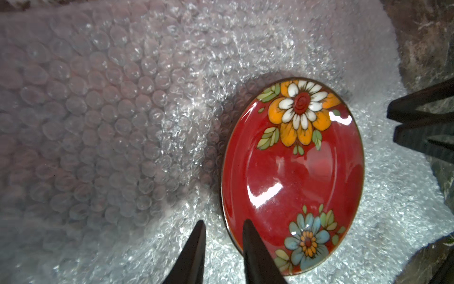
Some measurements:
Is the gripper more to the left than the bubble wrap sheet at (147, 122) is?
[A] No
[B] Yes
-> [A] No
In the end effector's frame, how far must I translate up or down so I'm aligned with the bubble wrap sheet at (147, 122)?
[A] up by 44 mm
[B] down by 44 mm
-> [A] up by 44 mm
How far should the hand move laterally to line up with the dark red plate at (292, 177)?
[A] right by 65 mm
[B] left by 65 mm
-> [A] right by 65 mm
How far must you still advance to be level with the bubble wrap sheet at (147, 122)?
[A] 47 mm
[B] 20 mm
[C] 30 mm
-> [A] 47 mm
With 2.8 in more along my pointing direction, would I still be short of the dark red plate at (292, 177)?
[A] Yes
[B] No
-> [B] No
